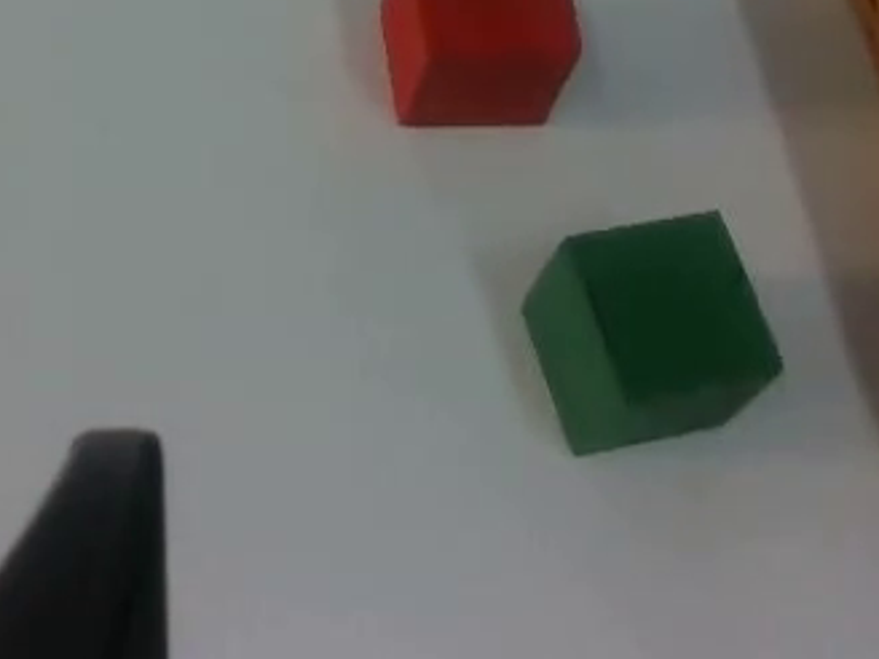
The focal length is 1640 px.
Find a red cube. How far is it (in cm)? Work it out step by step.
Location: (483, 22)
Opposite edges: (381, 26), (577, 21)
Span in the image = √((577 - 381)² + (26 - 21)²) = 196 px
Real span ≈ 6.4 cm
Depth = focal length · real span / span in the image = 1640 · 6.4 / 196 = 53.6 cm
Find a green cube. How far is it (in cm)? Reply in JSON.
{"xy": [655, 330], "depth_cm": 45.7}
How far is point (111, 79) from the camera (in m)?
0.537
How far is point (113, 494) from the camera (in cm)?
10.4
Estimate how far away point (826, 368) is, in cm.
50.9
